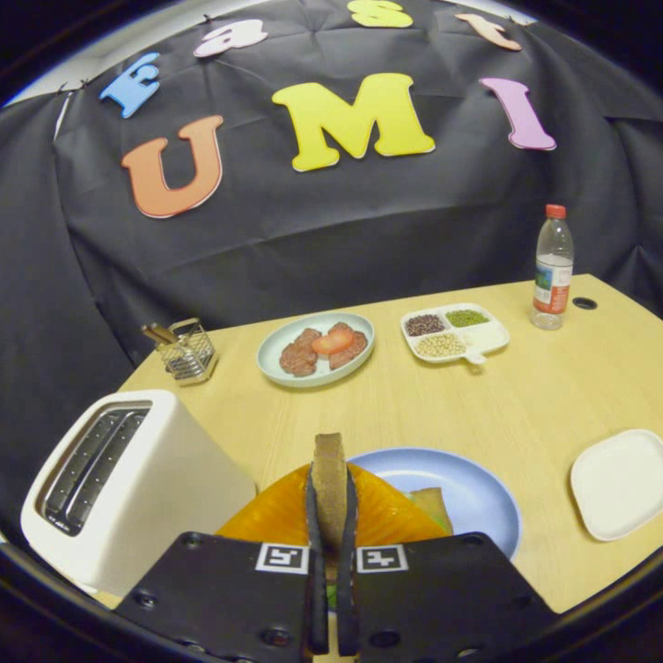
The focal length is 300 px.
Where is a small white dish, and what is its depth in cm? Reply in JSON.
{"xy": [319, 320], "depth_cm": 58.2}
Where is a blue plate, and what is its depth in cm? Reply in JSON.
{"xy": [413, 468], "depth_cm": 25.6}
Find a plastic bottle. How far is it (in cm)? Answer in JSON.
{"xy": [552, 251], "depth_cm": 35.8}
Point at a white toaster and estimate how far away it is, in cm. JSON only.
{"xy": [139, 482], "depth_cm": 12.0}
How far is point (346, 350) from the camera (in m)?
0.476
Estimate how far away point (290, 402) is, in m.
0.408
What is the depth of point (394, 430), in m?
0.327
